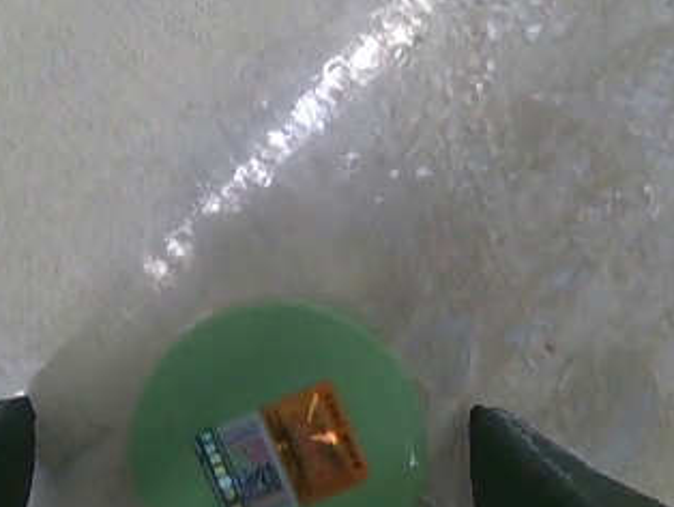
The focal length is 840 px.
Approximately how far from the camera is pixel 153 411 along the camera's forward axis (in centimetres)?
13.4

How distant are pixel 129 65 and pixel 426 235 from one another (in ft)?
0.204

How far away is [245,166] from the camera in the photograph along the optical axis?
0.501 ft

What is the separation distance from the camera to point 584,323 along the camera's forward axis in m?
0.158

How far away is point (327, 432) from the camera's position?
0.136 meters

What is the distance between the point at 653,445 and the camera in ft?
0.522

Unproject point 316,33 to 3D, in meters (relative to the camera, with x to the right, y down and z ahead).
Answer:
(-0.004, -0.040, 0.153)

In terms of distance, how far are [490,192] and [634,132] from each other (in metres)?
0.029

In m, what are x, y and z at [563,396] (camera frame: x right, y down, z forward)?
(0.042, 0.027, 0.158)

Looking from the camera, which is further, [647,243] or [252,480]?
[647,243]

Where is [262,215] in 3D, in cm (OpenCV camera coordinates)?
(-1.4, -0.7, 15.3)

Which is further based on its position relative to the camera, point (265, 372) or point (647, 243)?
point (647, 243)

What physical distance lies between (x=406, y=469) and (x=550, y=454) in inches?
1.22

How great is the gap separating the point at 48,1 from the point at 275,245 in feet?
0.198

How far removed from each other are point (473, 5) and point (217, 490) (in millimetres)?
97

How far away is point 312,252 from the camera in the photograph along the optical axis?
15.4 centimetres

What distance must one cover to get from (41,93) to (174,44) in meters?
0.026

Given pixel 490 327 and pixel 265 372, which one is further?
pixel 490 327

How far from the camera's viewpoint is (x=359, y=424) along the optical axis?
13.7cm

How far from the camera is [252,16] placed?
152mm

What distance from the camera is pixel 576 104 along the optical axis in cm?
15.7
